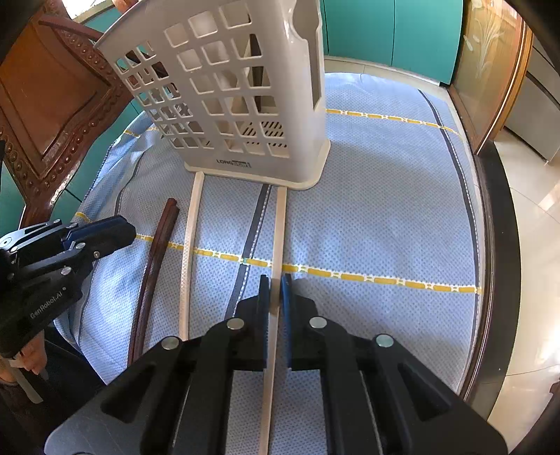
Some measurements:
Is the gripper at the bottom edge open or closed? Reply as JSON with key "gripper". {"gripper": "closed"}
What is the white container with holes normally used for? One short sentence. It is normally used for holding and storing things.
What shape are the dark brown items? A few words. Long, thin and straight
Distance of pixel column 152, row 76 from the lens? Around 0.090 metres.
